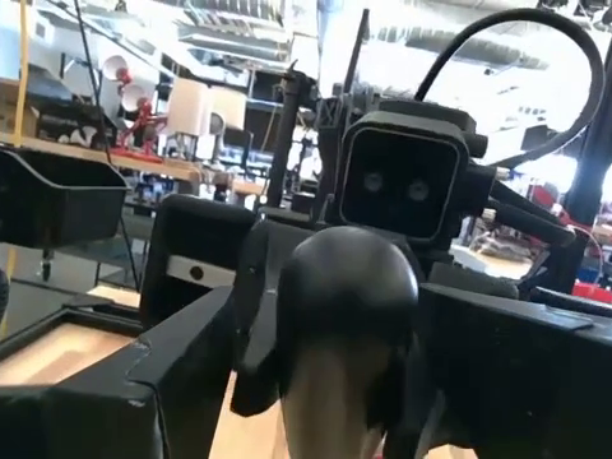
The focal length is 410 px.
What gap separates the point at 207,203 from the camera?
0.177 metres

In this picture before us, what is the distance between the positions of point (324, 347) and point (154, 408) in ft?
0.117

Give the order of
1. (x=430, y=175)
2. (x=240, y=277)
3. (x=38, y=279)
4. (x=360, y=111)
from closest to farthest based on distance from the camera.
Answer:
(x=240, y=277) → (x=430, y=175) → (x=360, y=111) → (x=38, y=279)

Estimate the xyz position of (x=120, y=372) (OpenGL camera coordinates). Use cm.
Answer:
(-2.8, -2.2, -6.1)

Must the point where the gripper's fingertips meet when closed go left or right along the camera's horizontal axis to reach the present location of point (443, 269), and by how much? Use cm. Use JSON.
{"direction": "right", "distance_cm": 4.2}

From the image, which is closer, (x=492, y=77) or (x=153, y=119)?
(x=153, y=119)

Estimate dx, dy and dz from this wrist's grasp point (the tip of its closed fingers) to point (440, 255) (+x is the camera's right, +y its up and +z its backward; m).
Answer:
(0.052, 0.009, -0.069)

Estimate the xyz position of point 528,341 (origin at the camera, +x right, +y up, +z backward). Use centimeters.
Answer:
(3.5, -1.8, -6.6)

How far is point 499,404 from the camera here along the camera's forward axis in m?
0.069

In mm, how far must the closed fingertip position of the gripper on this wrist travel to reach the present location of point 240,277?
46

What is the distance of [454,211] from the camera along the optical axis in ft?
0.574

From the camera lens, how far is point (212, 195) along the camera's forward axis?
8.837 feet

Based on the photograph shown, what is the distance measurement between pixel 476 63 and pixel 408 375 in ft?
17.217

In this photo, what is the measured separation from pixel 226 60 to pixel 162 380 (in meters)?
5.243

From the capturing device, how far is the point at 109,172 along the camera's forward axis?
31.7 cm

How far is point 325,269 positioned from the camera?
0.084 meters

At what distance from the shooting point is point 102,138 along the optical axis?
2.186m

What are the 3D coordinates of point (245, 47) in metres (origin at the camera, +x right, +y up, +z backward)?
(-0.701, 2.090, -4.730)

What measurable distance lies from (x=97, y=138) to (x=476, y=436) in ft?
8.132

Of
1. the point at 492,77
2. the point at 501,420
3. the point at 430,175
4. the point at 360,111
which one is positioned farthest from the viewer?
the point at 492,77

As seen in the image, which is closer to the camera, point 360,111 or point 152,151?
point 360,111

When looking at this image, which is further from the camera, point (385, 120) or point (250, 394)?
point (385, 120)

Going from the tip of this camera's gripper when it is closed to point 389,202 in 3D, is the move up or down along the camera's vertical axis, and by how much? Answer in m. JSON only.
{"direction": "up", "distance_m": 0.032}

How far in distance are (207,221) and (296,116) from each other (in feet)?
3.263

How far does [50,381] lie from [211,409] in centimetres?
52.6

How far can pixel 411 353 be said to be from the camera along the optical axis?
3.64 inches

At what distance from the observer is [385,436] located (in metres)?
0.086
